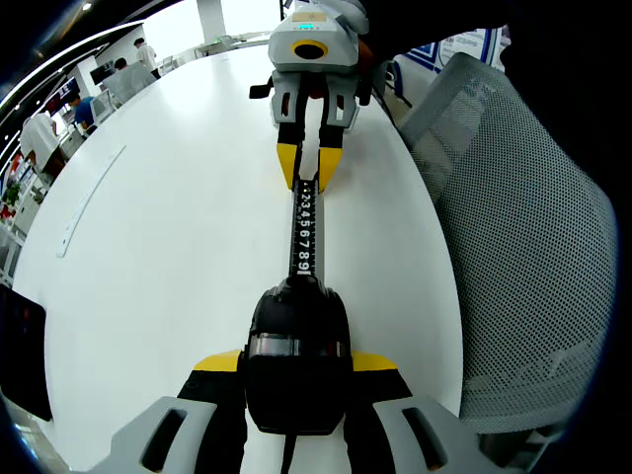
point <387, 288> depth ... 7 inches
deeper of point <159, 191> and point <189, 221> ... Point <159, 191>
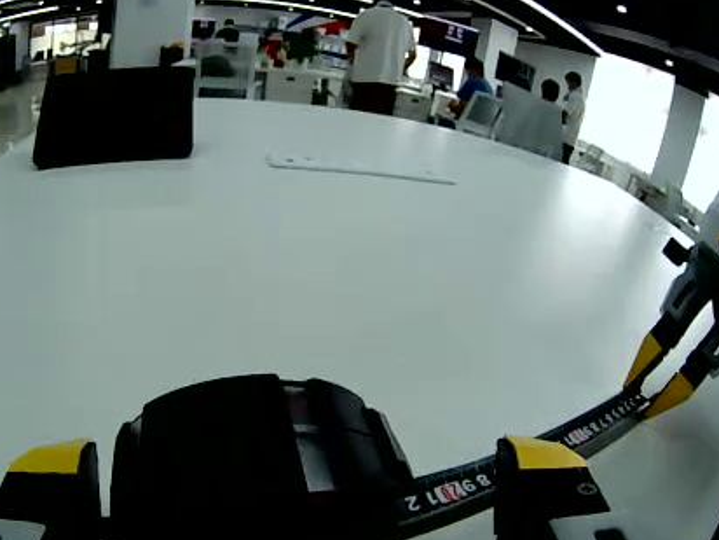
point <79, 7> depth ... 137 inches
deeper of point <590, 186> and point <541, 422> ... Point <590, 186>
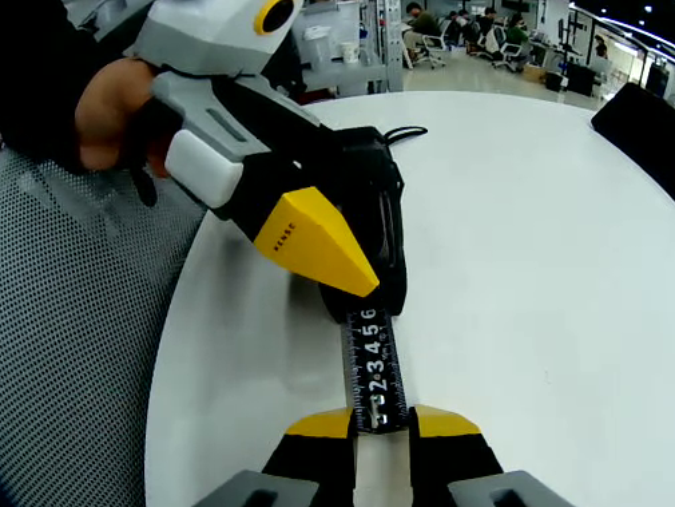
point <507, 351> depth ... 5 inches
deeper of point <251, 328> and point <459, 363> ... Point <251, 328>
